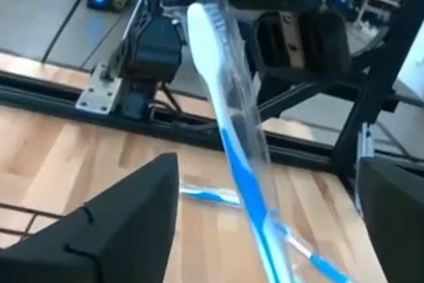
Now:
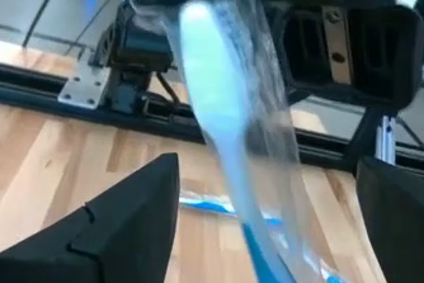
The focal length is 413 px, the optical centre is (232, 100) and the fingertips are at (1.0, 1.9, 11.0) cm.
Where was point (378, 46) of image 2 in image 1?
[320, 39]
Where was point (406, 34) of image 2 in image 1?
[335, 30]
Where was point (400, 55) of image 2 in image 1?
[330, 43]
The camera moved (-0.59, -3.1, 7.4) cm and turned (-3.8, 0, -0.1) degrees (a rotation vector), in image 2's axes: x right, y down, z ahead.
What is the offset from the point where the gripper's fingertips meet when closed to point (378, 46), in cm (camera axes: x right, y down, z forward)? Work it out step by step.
Match in image 1: (320, 39)
Lens distortion: small
Without the rotation = (320, 39) rotated by (3.8, 0, 0.1) degrees = (321, 11)
Disparity in x = 321 - 378 = -57 px
Pixels from centre = 321 - 232 = 89 px
Depth = (focal length * move right - pixels from centre * move ahead) / disparity = (413 * (-0.59) - 89 * 7.4) / (-57) = (-243.67 - 658.6) / (-57) = -902.27 / (-57) = 15.8 cm
Right of the camera = (x - centre x) * depth / focal length = (378 - 232) * 15.8 / 413 = 5.6 cm
Down from the camera = (y - centre y) * depth / focal length = (46 - 100) * 15.8 / 413 = -2.1 cm
Offset = (right, down, depth) - fingertips = (5.6, -2.1, 15.8) - (1.0, 1.9, 11.0) = (4.6, -4.0, 4.8) cm
Is that point where the fingertips would close? no
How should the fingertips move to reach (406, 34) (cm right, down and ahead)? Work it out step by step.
Match in image 1: (335, 30)
Lens distortion: small
Without the rotation = (335, 30) rotated by (3.8, 0, 0.1) degrees = (337, 2)
Disparity in x = 337 - 406 = -69 px
Pixels from centre = 337 - 232 = 105 px
Depth = (focal length * move right - pixels from centre * move ahead) / disparity = (413 * (-0.59) - 105 * 7.4) / (-69) = (-243.67 - 777) / (-69) = -1020.67 / (-69) = 14.8 cm
Right of the camera = (x - centre x) * depth / focal length = (406 - 232) * 14.8 / 413 = 6.2 cm
Down from the camera = (y - centre y) * depth / focal length = (34 - 100) * 14.8 / 413 = -2.4 cm
Offset = (right, down, depth) - fingertips = (6.2, -2.4, 14.8) - (1.0, 1.9, 11.0) = (5.2, -4.3, 3.8) cm
Is that point where the fingertips would close? no
